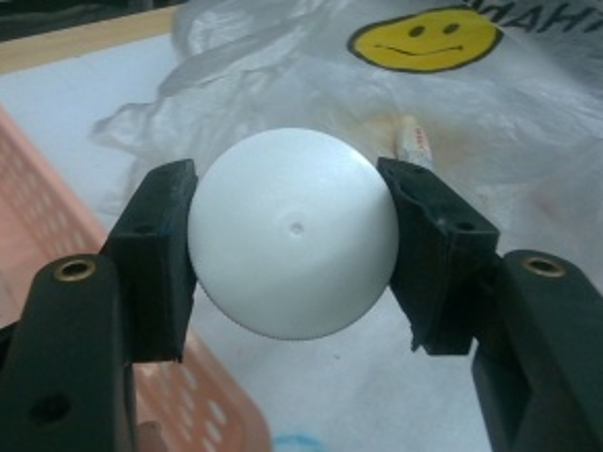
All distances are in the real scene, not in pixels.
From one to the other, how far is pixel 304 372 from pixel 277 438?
3.5 centimetres

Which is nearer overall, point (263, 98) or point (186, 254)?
point (186, 254)

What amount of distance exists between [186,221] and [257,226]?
1.4 centimetres

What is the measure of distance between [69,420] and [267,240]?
0.04 m

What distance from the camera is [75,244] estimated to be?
182 millimetres

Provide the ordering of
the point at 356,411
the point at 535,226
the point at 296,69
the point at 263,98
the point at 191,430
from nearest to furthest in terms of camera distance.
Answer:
the point at 191,430 → the point at 356,411 → the point at 535,226 → the point at 263,98 → the point at 296,69

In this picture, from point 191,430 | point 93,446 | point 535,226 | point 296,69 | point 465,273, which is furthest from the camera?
point 296,69

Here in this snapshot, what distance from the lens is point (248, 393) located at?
215mm

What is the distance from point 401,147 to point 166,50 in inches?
9.81

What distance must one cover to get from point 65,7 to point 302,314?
1931mm

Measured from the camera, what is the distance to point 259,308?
7.8 centimetres

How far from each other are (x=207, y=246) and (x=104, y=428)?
40 mm

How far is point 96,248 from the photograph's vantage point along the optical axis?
162 mm

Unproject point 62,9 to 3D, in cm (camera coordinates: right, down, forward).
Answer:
(-88.7, -80.7, 158.4)

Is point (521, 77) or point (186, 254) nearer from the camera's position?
point (186, 254)

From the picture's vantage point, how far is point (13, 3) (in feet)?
4.78

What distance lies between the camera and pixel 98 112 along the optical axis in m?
0.35

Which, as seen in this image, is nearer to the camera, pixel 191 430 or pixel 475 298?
pixel 475 298

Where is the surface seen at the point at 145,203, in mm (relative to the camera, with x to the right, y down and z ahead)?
(-27, -4, 76)

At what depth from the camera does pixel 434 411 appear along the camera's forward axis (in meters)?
0.23

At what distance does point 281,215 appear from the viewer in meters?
0.08

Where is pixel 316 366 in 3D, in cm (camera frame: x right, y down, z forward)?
(0.7, 7.2, 23.1)

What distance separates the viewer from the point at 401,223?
3.20 inches
